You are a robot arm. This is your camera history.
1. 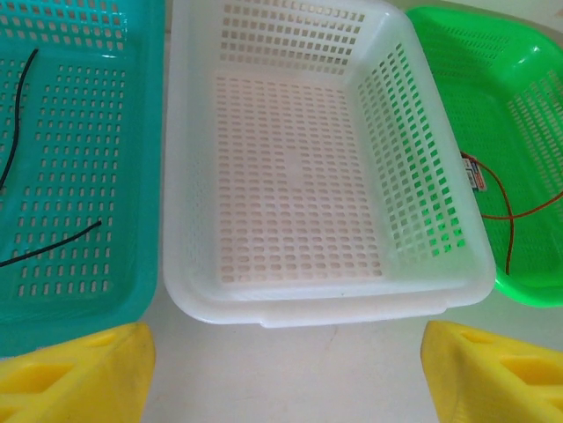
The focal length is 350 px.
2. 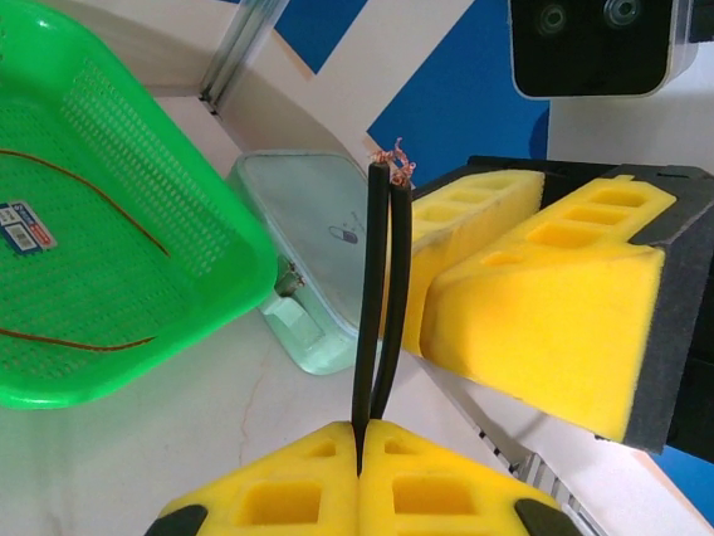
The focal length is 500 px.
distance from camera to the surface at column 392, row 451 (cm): 8.1
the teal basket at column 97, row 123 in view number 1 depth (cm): 35.8
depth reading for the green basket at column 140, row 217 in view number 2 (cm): 49.9
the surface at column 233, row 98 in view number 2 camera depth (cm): 77.9
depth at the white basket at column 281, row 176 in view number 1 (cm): 38.8
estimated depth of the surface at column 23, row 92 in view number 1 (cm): 35.1
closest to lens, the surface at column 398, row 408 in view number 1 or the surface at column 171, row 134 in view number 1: surface at column 171, row 134 in view number 1
